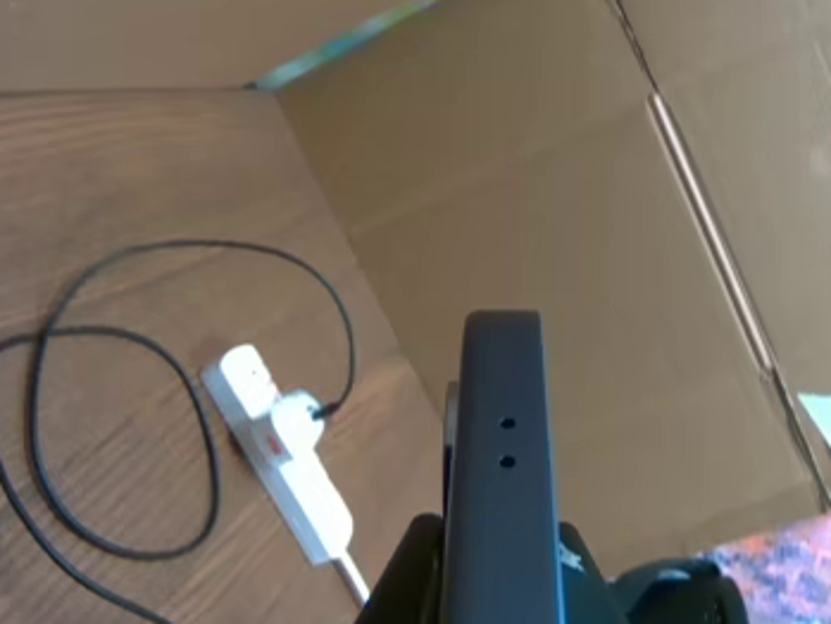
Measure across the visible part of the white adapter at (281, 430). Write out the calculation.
Physical size ≈ 21.0 cm
Endpoints: (235, 348), (347, 547)
Size in pixels = √((347 - 235)² + (547 - 348)²) = 228 px
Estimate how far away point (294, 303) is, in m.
0.848
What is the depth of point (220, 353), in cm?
69.7
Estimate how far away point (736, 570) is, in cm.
105.7
